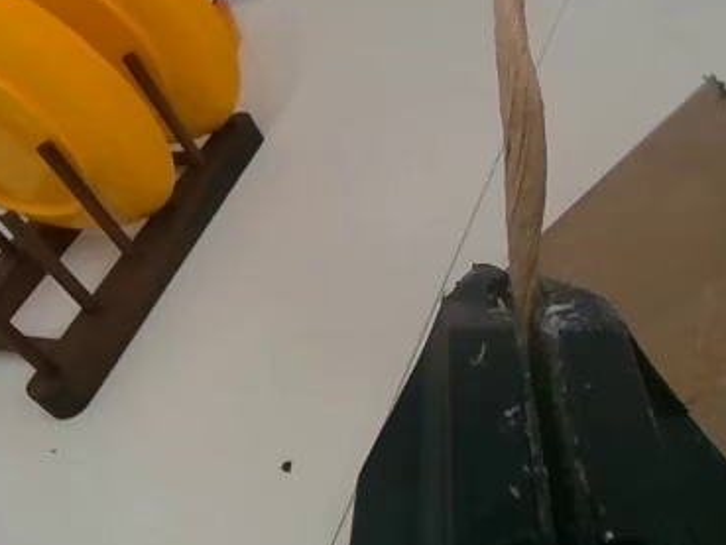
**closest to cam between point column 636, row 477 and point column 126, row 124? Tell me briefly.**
That's point column 636, row 477.

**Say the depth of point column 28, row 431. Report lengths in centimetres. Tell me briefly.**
Approximately 39.9 cm.

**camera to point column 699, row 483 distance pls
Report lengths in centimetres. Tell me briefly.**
That's 6.0 cm.

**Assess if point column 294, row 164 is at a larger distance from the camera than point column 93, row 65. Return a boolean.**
True

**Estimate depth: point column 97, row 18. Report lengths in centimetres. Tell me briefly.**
The camera is 37.9 cm from point column 97, row 18.

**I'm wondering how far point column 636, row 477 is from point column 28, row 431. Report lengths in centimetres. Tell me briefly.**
About 39.0 cm, straight-line.

